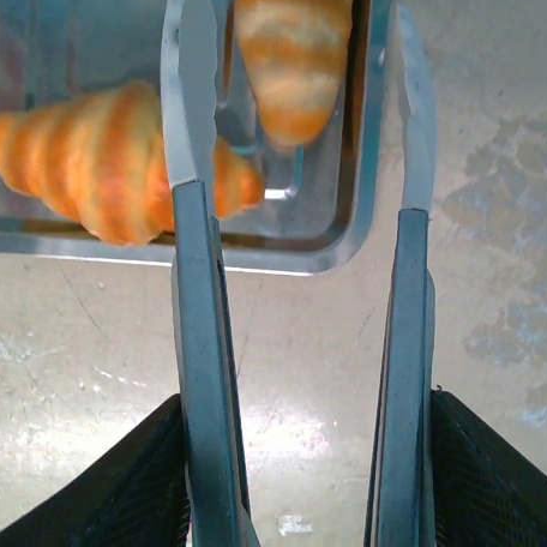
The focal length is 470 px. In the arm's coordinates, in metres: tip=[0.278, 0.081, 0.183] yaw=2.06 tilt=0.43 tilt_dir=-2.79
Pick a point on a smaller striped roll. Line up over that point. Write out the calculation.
Smaller striped roll: at (292, 55)
Spot straight below the gripper: (294, 293)
Offset right in the picture ≈ 0.000 m
Offset up in the picture ≈ 0.121 m
Picture right, in the arm's axes = (cos(yaw), sin(yaw)) = (cos(2.06), sin(2.06)) = (-0.470, 0.883)
Picture up, in the arm's axes = (-sin(yaw), cos(yaw)) = (-0.883, -0.470)
Move = offset right × picture right + offset up × picture up = 0.000 × (-0.470, 0.883) + 0.121 × (-0.883, -0.470) = (-0.107, -0.057) m
Goal = tip + move = (0.278, 0.081) + (-0.107, -0.057) = (0.171, 0.024) m
Length of the move = √((-0.107)² + (-0.057)²) = 0.121 m
Lined up to begin with (within 0.02 m)? 0.121 ≥ 0.02, so no
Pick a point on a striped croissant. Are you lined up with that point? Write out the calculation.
Striped croissant: at (100, 163)
Spot straight below the gripper: (294, 293)
Offset right in the picture ≈ -0.090 m
Offset up in the picture ≈ 0.069 m
Picture right, in the arm's axes = (cos(yaw), sin(yaw)) = (cos(2.06), sin(2.06)) = (-0.470, 0.883)
Picture up, in the arm's axes = (-sin(yaw), cos(yaw)) = (-0.883, -0.470)
Move = offset right × picture right + offset up × picture up = -0.090 × (-0.470, 0.883) + 0.069 × (-0.883, -0.470) = (-0.019, -0.112) m
Goal = tip + move = (0.278, 0.081) + (-0.019, -0.112) = (0.259, -0.031) m
Length of the move = √((-0.019)² + (-0.112)²) = 0.114 m
Lined up (within 0.02 m)? 0.114 ≥ 0.02, so no
